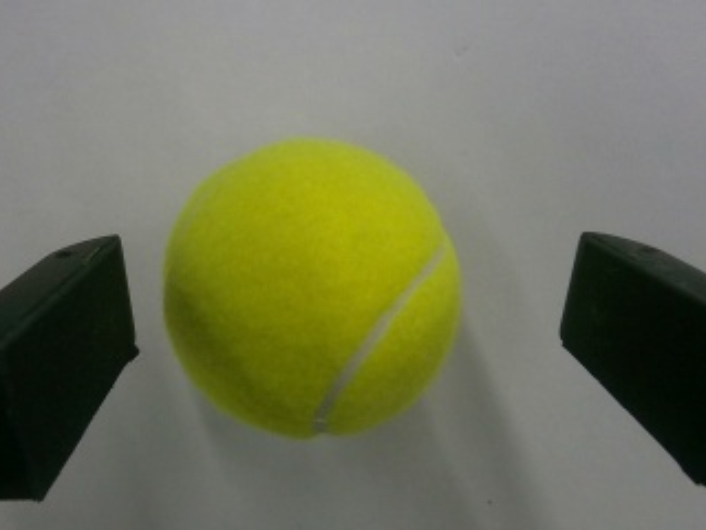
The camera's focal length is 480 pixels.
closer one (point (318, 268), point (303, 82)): Point (318, 268).
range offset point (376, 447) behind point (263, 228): 55 mm.
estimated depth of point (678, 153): 158 mm.
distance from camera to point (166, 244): 145 mm.
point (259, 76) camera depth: 155 mm.
